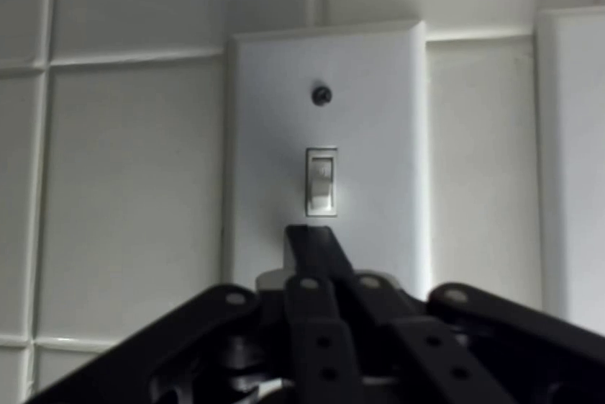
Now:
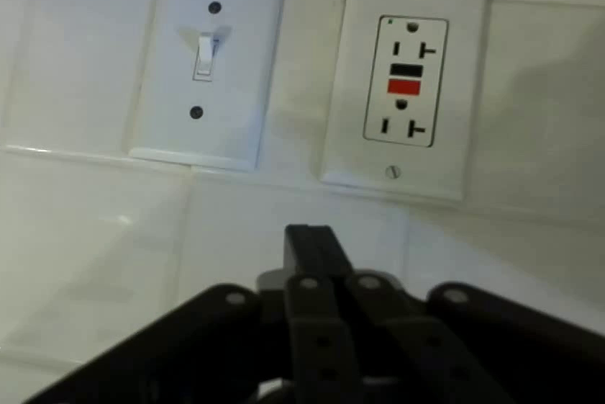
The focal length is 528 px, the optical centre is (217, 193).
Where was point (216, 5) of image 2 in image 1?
[324, 91]
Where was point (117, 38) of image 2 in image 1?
[175, 159]
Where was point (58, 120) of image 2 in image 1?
[106, 295]
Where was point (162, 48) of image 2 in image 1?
[248, 170]
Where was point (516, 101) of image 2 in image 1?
out of view
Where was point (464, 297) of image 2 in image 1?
on the gripper
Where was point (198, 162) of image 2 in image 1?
hidden
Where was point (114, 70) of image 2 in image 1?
[178, 209]
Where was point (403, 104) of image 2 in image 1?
out of view
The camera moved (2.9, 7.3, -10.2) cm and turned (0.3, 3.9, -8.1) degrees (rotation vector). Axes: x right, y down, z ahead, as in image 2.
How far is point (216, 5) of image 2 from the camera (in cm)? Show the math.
In image 1: (324, 91)
Lens distortion: small
Without the rotation = (324, 91) rotated by (-0.3, -3.9, 8.1) degrees = (300, 108)
Parallax in y = 108 - 5 = 103 px
Pixels from centre = 108 - 193 = -85 px
Depth = (focal length · move down - pixels from centre · move ahead) / parallax = (528 · 7.3 - (-85) · (-10.2)) / 103 = (3854.4 - 867) / 103 = 2987.4 / 103 = 29.0 cm
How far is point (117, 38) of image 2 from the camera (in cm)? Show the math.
In image 1: (175, 159)
Lens distortion: small
Without the rotation = (175, 159) rotated by (-0.3, -3.9, 8.1) degrees = (144, 153)
Parallax in y = 153 - 38 = 115 px
Pixels from centre = 153 - 193 = -40 px
Depth = (focal length · move down - pixels from centre · move ahead) / parallax = (528 · 7.3 - (-40) · (-10.2)) / 115 = (3854.4 - 408) / 115 = 3446.4 / 115 = 30.0 cm
